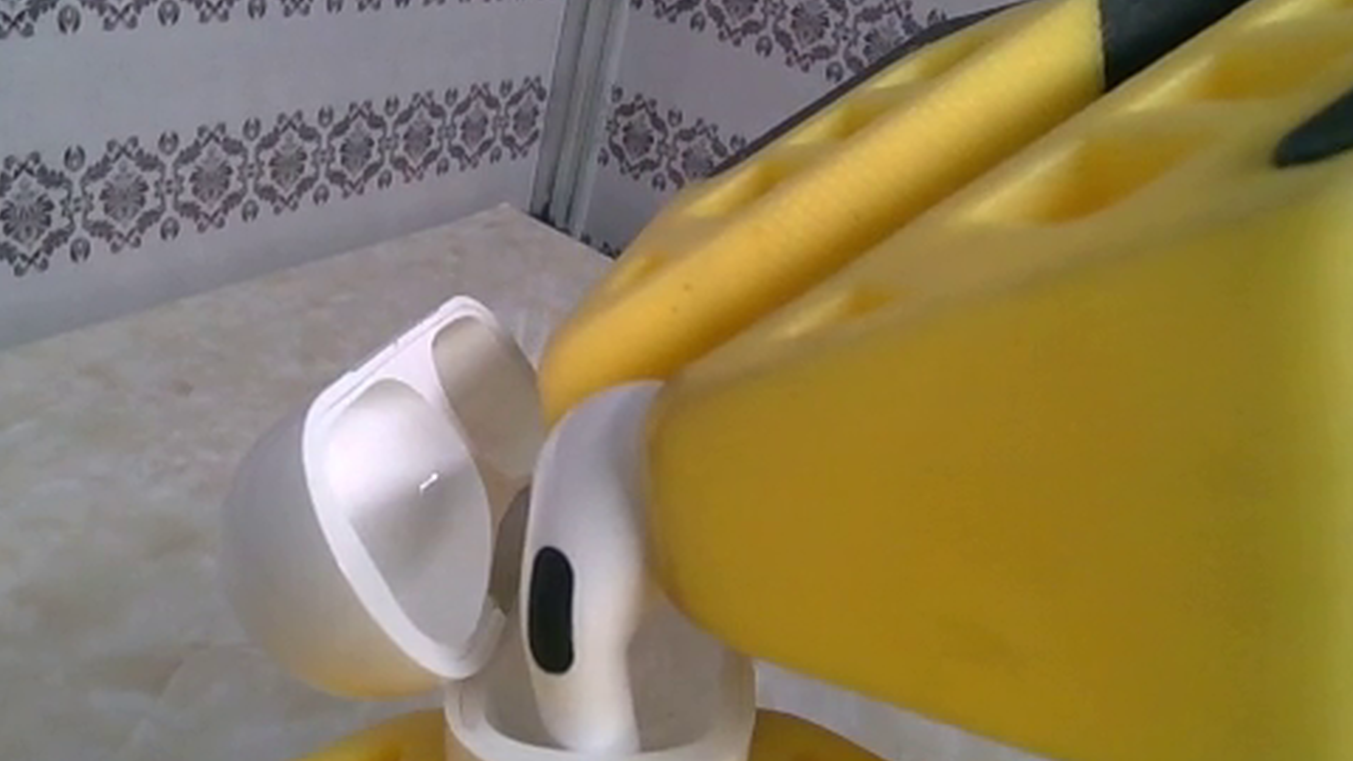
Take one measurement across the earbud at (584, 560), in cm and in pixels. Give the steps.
True size ~ 2.3 cm
Opposite edges: (574, 749), (594, 397)
Size in the image = sqrt((594 - 574)**2 + (749 - 397)**2) = 353 px
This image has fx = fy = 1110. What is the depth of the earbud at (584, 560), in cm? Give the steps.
Distance from the camera = focal length * true size / size in the image = 1110 * 2.3 / 353 = 7.2 cm
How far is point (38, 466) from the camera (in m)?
0.54
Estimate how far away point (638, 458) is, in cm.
7.0
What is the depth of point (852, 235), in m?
0.09
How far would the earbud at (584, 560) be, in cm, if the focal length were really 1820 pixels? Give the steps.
Distance from the camera = focal length * true size / size in the image = 1820 * 2.3 / 353 = 11.9 cm
